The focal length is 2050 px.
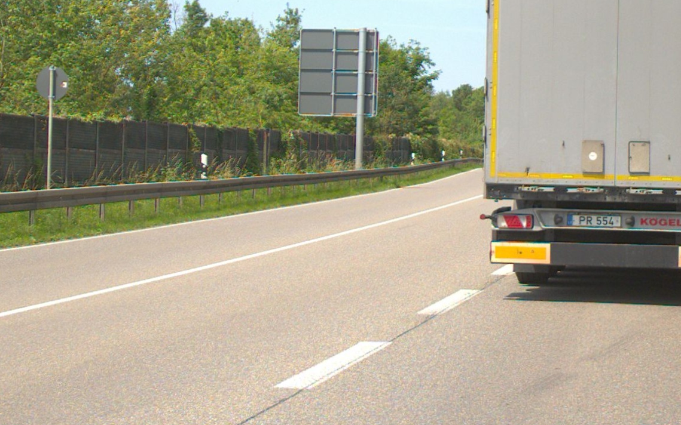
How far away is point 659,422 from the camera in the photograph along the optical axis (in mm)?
11649

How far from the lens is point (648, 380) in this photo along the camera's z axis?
13.7m

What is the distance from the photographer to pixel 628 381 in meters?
13.6

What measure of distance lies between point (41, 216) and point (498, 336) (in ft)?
61.5

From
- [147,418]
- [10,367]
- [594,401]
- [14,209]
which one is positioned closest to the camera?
[147,418]

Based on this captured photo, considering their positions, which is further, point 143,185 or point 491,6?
point 143,185

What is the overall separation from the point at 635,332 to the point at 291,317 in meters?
3.05

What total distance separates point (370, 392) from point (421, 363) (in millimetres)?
1910

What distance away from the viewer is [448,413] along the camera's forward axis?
11767 mm

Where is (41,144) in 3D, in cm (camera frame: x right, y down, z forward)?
(-537, -122, 3671)

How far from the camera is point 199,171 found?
160 feet

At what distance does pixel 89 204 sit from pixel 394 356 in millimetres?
20395

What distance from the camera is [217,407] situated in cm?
1184

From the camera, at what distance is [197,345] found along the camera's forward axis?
15662 millimetres

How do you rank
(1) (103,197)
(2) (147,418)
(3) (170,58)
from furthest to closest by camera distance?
(3) (170,58) → (1) (103,197) → (2) (147,418)

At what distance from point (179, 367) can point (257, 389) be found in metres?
1.54

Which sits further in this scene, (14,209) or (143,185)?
(143,185)

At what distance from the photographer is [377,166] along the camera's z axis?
77.0 meters

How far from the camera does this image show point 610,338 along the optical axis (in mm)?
16602

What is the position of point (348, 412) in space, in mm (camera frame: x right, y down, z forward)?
(44, 1136, 11745)

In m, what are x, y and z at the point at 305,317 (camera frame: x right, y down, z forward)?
(-0.31, 0.92, 18.14)

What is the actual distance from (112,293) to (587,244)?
4.85 metres

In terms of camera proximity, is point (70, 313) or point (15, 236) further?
point (15, 236)
